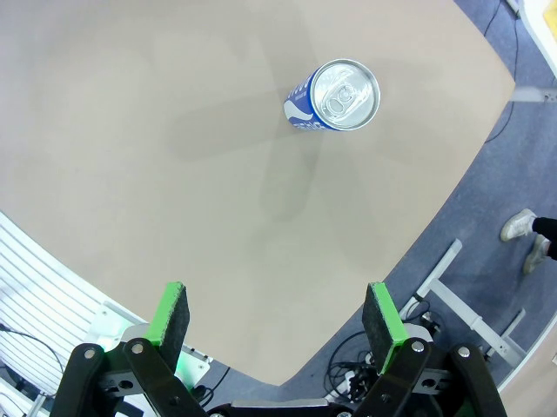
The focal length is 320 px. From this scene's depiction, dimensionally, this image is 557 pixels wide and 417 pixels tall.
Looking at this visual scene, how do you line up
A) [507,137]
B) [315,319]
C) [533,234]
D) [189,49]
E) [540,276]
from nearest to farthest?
1. [189,49]
2. [315,319]
3. [507,137]
4. [533,234]
5. [540,276]

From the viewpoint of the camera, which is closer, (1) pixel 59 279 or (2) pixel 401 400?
(2) pixel 401 400

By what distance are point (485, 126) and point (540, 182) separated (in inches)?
67.90

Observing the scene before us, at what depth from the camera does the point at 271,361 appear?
0.423 meters

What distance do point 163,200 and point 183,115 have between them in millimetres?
99

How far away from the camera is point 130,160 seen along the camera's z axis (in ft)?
1.064

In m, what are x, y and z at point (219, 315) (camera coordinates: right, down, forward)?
(-0.079, 0.133, 0.390)

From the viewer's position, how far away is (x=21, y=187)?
308mm

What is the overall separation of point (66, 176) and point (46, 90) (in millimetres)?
113

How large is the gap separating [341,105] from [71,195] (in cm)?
32.1

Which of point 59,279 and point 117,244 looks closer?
point 117,244

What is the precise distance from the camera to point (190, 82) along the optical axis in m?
0.311

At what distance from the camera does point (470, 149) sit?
377mm

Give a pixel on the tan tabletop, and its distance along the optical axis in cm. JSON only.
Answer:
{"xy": [157, 130], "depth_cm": 32.1}

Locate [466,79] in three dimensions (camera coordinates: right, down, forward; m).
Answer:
(0.255, -0.186, 0.349)

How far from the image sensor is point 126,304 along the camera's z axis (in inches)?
14.56

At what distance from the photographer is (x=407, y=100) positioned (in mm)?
348

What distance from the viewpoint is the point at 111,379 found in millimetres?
80
